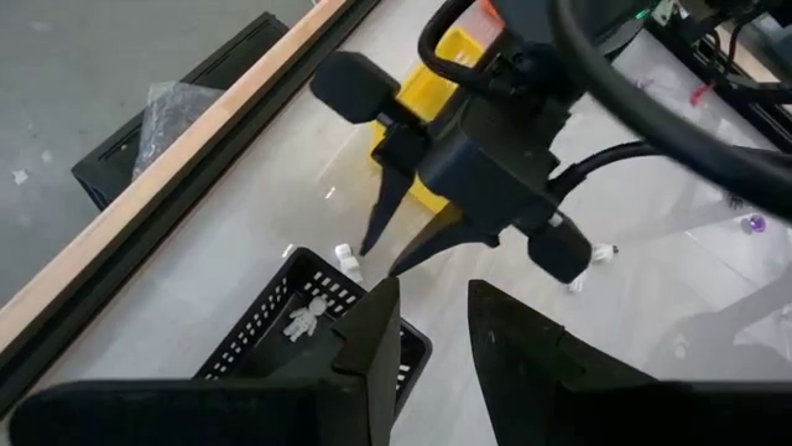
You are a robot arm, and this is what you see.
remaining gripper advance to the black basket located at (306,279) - 148 millimetres
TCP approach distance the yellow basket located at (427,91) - 318 millimetres
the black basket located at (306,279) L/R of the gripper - left
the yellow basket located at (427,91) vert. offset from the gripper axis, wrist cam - up by 46 millimetres
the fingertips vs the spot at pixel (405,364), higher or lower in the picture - higher
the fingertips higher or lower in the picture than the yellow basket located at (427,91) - lower
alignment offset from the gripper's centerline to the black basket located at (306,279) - left by 74 millimetres, down by 71 millimetres
